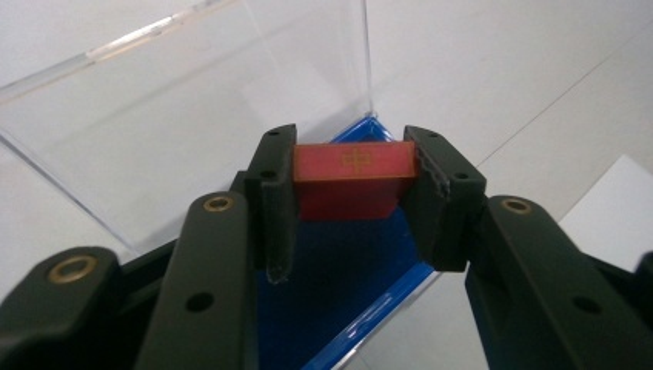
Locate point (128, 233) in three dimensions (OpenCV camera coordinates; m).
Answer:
(-0.098, 0.024, 0.165)

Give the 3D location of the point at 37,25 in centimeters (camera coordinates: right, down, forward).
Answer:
(-18.6, -10.3, 21.4)

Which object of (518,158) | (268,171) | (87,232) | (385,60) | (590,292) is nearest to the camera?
(590,292)

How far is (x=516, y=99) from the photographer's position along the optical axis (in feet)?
0.729

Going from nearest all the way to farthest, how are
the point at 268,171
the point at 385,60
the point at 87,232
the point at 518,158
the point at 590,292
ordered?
1. the point at 590,292
2. the point at 268,171
3. the point at 87,232
4. the point at 518,158
5. the point at 385,60

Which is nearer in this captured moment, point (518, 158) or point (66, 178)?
point (66, 178)

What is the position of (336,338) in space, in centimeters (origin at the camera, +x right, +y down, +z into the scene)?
(0.4, 6.5, 14.1)

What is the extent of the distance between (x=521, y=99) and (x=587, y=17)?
0.374 ft

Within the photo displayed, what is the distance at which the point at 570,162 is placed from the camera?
0.672ft

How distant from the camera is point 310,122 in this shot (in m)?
0.201

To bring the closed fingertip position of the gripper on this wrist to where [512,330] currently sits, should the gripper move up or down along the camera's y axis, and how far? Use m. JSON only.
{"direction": "down", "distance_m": 0.032}

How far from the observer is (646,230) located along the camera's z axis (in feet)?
0.623

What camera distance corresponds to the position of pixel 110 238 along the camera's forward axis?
164 millimetres

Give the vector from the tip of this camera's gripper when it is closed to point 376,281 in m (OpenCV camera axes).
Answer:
(0.018, 0.048, 0.044)

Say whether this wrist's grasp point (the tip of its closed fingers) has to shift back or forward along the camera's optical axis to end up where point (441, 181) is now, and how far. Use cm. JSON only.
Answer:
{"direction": "back", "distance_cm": 2.3}

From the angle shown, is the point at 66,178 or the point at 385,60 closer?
the point at 66,178

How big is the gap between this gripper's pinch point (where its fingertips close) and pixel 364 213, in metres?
0.021

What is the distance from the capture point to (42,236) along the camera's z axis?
161mm

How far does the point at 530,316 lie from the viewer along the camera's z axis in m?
0.056

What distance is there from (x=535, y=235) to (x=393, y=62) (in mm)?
184

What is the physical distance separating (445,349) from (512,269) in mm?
113

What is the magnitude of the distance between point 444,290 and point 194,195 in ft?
0.451

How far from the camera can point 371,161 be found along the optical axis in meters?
0.099

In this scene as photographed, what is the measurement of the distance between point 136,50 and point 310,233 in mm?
166

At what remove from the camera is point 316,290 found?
148mm

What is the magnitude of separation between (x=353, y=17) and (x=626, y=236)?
0.717 ft

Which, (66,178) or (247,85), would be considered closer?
(66,178)
